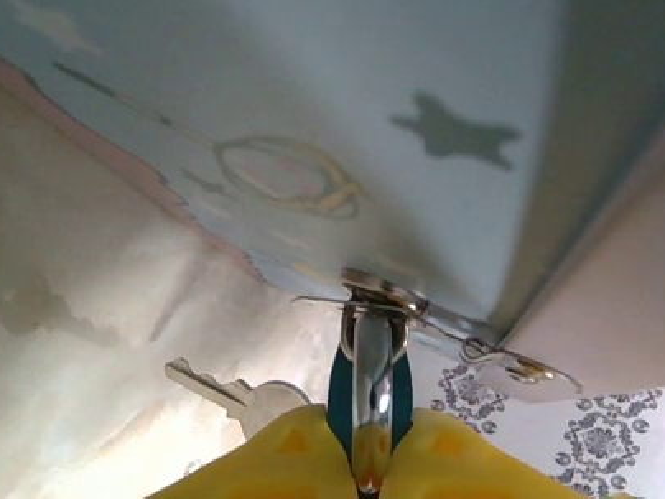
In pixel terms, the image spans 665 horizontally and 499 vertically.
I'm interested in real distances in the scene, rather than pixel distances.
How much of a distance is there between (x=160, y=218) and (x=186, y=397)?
0.056 m

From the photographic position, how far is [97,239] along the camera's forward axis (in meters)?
0.097

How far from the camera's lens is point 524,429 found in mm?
639

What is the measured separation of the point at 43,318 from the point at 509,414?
609 mm

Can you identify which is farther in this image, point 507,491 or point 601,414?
point 601,414

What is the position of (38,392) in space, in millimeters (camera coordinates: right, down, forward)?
(-43, 21, 98)

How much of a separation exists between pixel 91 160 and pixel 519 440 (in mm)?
625

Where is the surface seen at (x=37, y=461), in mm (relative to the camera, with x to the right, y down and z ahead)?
(-46, 33, 104)

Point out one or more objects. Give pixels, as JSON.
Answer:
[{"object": "silvery key", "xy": [242, 394]}]

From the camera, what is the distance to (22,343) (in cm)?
9.0

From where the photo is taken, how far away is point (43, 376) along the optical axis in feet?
0.319

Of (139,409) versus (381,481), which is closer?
(381,481)

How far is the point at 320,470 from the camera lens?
0.076 meters

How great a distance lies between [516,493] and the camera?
70 mm

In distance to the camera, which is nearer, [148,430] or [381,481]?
[381,481]

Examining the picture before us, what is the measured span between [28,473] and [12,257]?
40mm

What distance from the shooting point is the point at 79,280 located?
0.097m

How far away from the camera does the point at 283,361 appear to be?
0.710 feet
